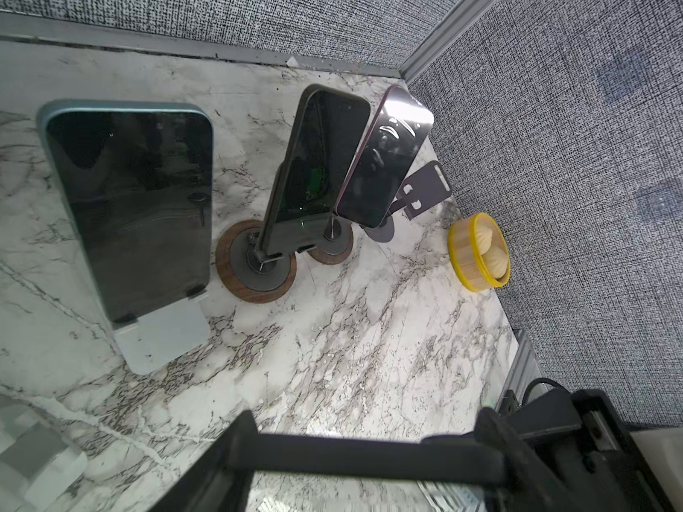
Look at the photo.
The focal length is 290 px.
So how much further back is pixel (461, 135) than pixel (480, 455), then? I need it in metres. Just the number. 0.65
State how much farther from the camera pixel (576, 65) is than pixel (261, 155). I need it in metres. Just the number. 0.14
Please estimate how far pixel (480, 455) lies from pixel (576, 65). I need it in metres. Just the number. 0.75
